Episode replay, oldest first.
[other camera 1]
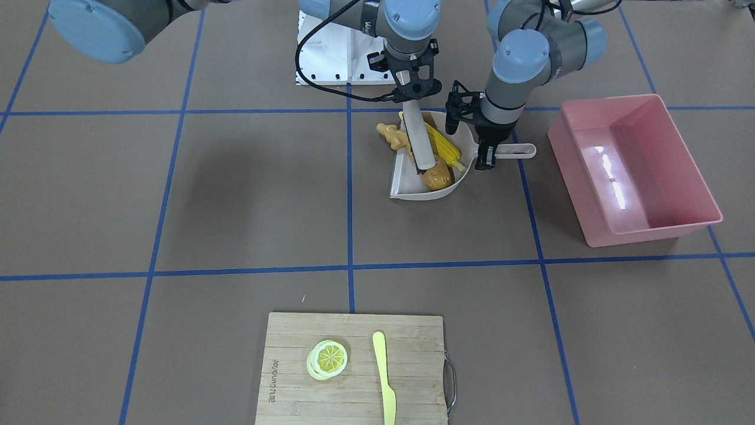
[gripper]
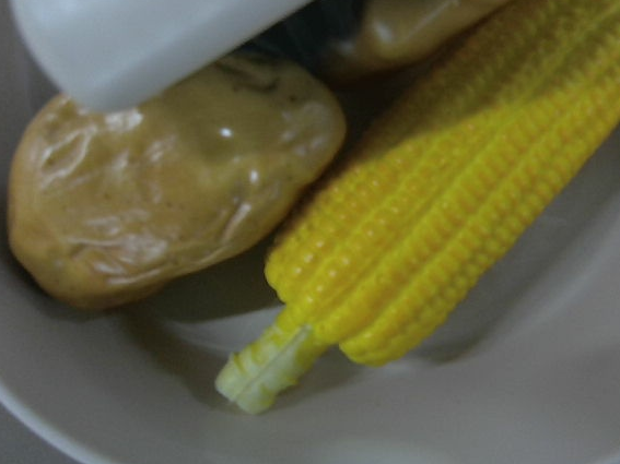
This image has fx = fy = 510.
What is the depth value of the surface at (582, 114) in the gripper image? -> 12.6 cm from the camera.
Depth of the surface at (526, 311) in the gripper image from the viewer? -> 15.4 cm from the camera.
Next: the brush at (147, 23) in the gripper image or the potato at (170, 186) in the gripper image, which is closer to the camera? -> The brush sits closer.
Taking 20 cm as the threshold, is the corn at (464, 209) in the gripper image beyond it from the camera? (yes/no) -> no
